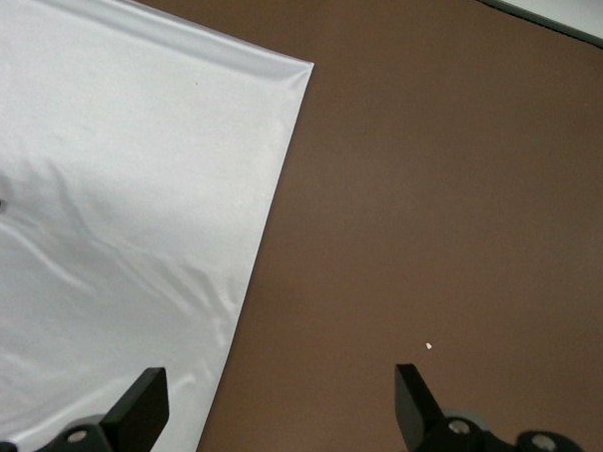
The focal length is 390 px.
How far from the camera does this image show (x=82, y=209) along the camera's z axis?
546 millimetres

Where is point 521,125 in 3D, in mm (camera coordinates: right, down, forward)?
(341, -156, 590)

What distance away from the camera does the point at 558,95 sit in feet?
1.940

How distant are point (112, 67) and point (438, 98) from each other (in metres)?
0.470

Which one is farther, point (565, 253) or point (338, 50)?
point (565, 253)

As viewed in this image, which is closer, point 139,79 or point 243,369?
point 139,79

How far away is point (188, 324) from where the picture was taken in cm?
57.0

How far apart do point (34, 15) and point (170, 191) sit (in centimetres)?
29.0

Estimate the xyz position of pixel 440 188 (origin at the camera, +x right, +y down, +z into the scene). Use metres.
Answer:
(0.213, -0.058, 0.587)

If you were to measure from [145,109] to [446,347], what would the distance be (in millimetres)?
579

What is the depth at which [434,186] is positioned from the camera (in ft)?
1.924

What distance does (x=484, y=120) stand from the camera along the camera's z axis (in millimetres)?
585

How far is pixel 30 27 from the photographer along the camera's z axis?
52.4cm

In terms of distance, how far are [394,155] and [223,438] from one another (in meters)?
0.506

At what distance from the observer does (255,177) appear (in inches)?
22.16

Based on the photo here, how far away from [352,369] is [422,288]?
6.57 inches

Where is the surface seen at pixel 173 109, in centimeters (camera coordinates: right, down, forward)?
(-18.1, -16.4, 54.7)

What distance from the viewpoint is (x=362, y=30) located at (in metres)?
0.561

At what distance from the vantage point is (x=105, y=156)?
54.4 centimetres

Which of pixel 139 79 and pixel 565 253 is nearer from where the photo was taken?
pixel 139 79

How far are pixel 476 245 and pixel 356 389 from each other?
11.57 inches
